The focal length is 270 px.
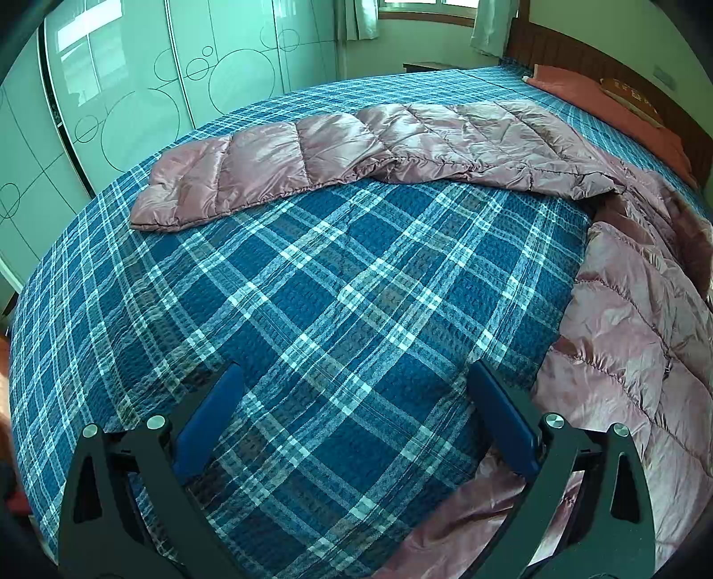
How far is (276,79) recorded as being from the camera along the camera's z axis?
1.53m

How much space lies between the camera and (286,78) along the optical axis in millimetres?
1578

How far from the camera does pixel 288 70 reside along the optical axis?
5.004ft

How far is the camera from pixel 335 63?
5.468ft

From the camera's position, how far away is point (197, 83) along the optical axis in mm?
1122

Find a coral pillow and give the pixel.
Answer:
(615, 107)

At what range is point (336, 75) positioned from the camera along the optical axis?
5.783 ft

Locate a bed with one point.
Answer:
(312, 290)

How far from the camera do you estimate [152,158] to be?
318 mm

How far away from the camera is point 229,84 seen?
1.30 m
